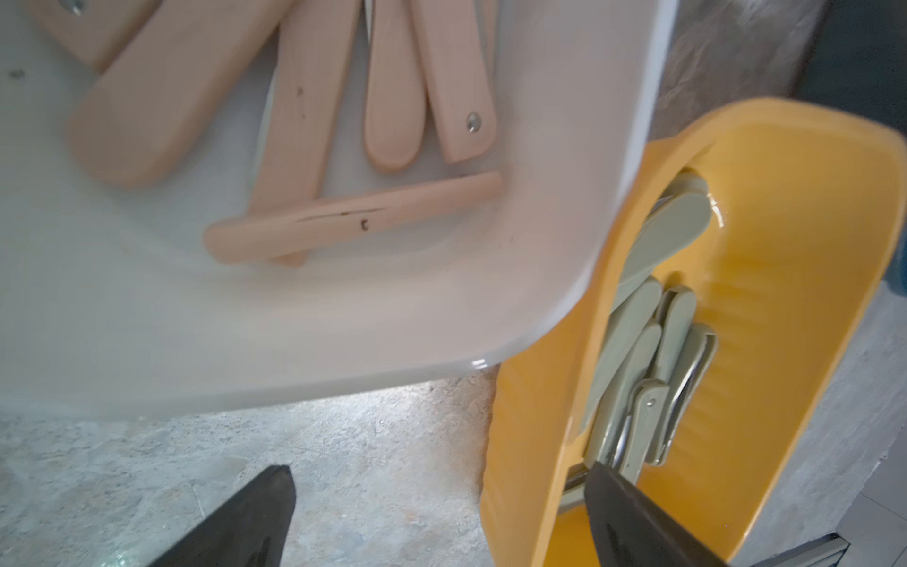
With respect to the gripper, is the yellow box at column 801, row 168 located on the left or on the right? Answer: Right, I think.
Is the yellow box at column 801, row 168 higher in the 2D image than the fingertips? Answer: Yes.
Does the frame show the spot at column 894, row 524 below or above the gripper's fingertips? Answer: In the frame, the spot at column 894, row 524 is below the gripper's fingertips.
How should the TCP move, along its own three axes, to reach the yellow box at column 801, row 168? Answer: It's 16.1 cm to the right, 7.2 cm up and 8.9 cm forward in the gripper's frame.
